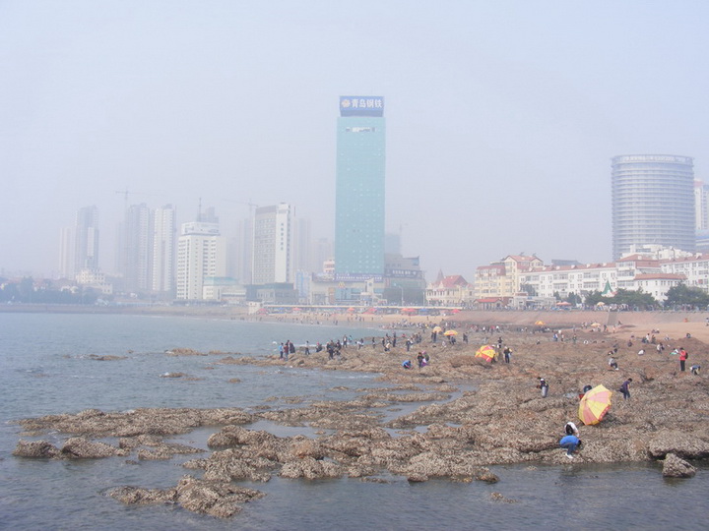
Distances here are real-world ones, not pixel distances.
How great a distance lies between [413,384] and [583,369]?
1315cm

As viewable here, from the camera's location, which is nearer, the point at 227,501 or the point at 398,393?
the point at 227,501

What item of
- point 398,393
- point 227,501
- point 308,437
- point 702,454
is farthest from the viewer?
point 398,393

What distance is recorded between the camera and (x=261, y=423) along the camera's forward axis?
85.1 feet

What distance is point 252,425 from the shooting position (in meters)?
25.6

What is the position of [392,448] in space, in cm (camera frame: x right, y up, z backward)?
(112, -544, -1978)

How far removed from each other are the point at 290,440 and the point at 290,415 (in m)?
5.70

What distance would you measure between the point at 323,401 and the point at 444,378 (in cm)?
1273

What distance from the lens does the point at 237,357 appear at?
2382 inches

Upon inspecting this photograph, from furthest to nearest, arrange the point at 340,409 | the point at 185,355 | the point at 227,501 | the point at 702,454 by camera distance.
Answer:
1. the point at 185,355
2. the point at 340,409
3. the point at 702,454
4. the point at 227,501

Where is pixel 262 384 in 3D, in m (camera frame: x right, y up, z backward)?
(-5.43, -7.06, -39.44)

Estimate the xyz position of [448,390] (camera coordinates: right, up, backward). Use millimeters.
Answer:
(5076, -6777, -36062)

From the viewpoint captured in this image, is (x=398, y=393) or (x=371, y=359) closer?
(x=398, y=393)

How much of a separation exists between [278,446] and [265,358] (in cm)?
3719

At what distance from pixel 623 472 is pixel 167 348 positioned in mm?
62667

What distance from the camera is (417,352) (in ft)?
198

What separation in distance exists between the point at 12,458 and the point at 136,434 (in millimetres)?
4047

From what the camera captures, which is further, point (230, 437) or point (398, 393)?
point (398, 393)

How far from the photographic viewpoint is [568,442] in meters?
19.6

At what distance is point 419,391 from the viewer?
117ft

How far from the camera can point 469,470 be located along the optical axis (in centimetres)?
1809

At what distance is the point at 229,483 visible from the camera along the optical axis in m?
17.2

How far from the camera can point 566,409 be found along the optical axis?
84.1 ft
